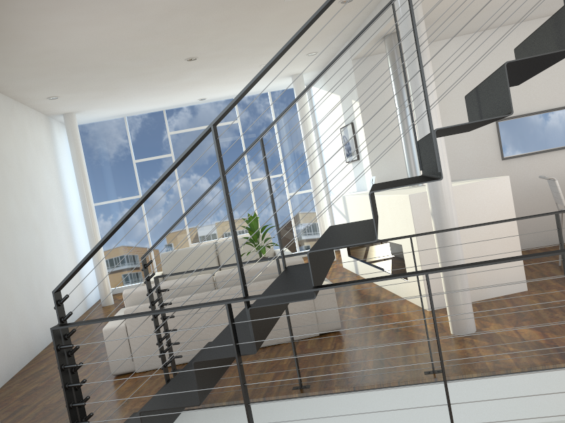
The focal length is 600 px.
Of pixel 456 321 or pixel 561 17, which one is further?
pixel 456 321

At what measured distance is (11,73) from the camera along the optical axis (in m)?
4.97

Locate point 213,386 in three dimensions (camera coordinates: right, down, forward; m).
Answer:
(-0.27, 0.69, 2.36)

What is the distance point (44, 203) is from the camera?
6339mm

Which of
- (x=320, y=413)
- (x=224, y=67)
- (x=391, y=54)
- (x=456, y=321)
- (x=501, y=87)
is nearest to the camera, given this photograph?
(x=501, y=87)

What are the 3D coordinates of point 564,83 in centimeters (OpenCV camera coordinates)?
(272, -124, 589)

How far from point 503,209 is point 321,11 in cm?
280

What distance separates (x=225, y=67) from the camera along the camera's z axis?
20.8 feet

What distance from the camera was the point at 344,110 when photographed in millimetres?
6881

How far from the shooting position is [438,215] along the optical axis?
3565 mm

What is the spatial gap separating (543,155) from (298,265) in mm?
3951

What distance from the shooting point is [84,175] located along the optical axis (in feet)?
23.9

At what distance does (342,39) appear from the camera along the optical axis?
20.0 feet

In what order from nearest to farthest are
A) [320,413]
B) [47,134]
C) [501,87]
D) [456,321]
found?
[501,87]
[320,413]
[456,321]
[47,134]

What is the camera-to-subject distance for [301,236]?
8676 millimetres

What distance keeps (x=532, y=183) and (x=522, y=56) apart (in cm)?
364

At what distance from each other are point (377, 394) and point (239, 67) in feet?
14.4

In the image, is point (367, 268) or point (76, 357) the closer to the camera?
point (76, 357)

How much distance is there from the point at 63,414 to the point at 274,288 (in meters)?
1.80

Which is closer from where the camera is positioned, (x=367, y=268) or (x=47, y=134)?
(x=367, y=268)

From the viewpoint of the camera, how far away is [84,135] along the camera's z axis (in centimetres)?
827

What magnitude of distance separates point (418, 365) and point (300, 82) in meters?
5.02

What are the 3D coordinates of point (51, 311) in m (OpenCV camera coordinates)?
(-2.27, 0.99, 5.83)
